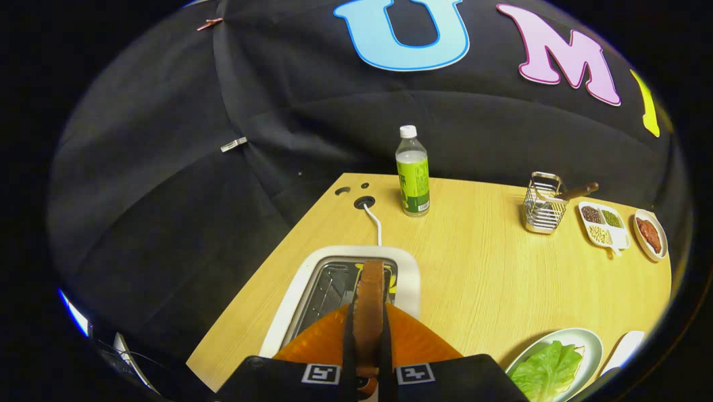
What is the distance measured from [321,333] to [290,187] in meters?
0.769

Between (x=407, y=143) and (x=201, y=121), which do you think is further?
(x=201, y=121)

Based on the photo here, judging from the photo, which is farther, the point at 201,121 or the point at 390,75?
the point at 201,121

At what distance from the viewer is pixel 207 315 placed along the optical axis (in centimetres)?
54.2

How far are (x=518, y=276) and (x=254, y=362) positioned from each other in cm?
39.2

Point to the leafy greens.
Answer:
[545,372]

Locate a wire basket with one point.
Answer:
(543, 206)

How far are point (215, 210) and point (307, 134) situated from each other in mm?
407

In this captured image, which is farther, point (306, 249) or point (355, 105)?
point (355, 105)

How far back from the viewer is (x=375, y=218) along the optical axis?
0.487m

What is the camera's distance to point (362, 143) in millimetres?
632

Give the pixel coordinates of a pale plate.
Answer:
(590, 346)

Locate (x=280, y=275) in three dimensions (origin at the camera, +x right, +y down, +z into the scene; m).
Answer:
(-0.158, 0.168, 0.407)

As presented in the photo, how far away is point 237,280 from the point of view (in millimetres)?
671

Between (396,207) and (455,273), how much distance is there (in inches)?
9.28

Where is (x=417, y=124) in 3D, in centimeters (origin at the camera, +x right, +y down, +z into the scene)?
(15.2, -22.9, 52.8)

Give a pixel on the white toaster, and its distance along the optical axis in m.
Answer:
(407, 272), 0.178 m

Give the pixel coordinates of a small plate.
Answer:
[649,235]

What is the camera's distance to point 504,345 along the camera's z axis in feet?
0.628

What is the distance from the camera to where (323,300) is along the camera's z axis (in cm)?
20.2

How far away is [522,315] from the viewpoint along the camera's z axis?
21.9 centimetres

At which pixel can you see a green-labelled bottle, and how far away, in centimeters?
[412,174], 41.2 centimeters

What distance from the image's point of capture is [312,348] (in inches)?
3.17
